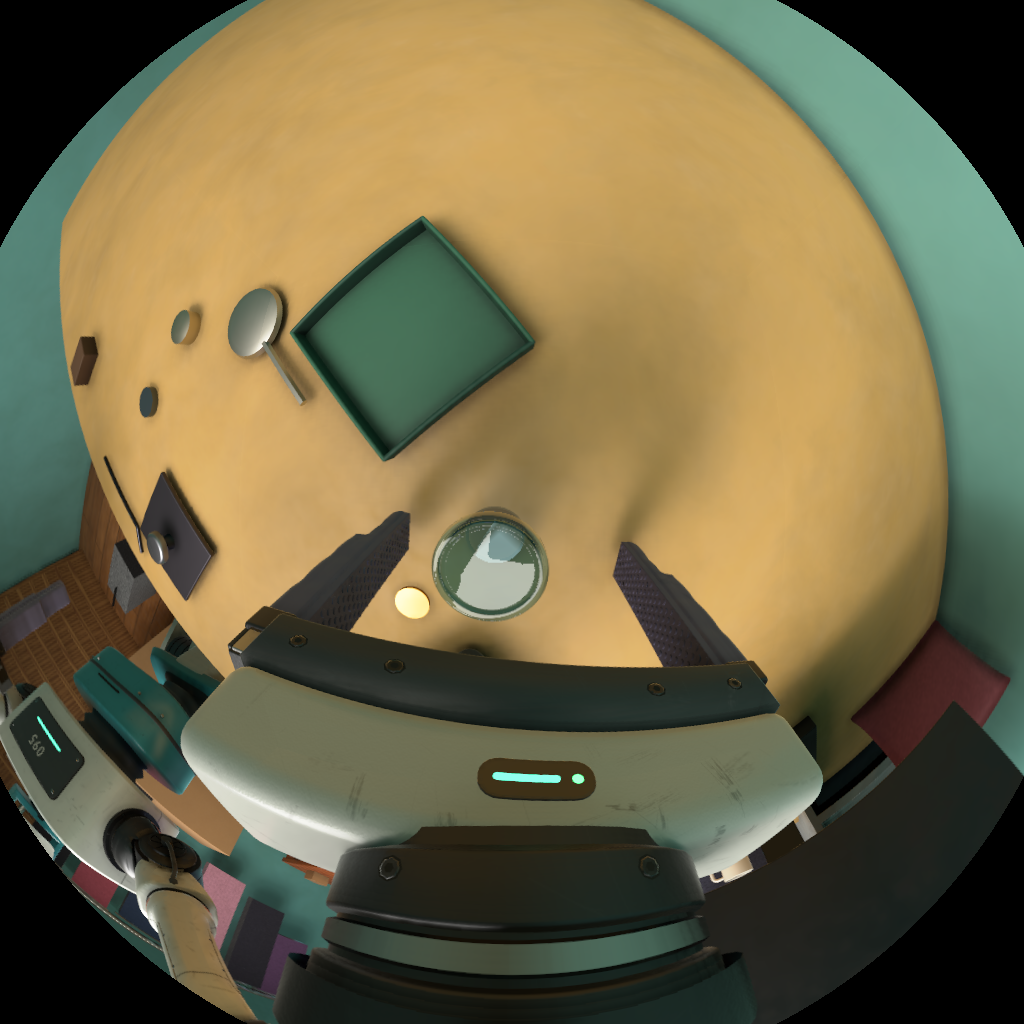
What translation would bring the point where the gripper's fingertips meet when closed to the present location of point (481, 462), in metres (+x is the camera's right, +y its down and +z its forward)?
(-0.021, -0.051, 0.006)

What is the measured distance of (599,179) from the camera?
155 mm

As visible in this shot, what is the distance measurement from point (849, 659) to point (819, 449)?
327 mm

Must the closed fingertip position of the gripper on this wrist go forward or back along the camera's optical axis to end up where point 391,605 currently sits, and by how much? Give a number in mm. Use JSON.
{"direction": "forward", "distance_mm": 36}

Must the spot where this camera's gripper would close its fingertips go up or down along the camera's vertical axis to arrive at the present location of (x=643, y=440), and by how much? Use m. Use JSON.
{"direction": "up", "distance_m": 0.066}

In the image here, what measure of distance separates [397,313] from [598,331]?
0.123m

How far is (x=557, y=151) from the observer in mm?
148

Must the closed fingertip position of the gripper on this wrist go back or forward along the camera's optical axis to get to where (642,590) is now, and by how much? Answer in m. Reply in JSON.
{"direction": "back", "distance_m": 0.044}

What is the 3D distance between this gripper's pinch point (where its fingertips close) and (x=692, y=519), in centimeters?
12.8

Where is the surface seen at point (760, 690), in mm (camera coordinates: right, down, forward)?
(64, 46, 65)

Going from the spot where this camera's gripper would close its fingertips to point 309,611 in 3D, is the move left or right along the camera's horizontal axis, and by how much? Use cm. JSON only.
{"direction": "left", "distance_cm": 6.5}

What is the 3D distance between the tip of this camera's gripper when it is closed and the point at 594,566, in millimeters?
63

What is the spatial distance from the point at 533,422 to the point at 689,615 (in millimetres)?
140

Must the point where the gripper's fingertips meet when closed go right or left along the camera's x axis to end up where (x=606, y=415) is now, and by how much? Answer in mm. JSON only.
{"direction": "right", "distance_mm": 57}

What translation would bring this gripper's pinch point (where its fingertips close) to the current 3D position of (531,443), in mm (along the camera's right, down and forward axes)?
(10, -62, 3)

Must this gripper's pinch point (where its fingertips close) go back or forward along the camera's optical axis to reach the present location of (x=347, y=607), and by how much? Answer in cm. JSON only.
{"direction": "back", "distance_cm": 9.0}

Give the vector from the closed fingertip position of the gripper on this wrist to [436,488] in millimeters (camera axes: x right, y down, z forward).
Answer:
(-50, -35, 11)

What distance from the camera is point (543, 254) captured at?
6.90 inches

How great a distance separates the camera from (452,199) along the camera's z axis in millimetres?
162

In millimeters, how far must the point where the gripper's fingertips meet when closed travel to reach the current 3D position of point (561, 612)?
72
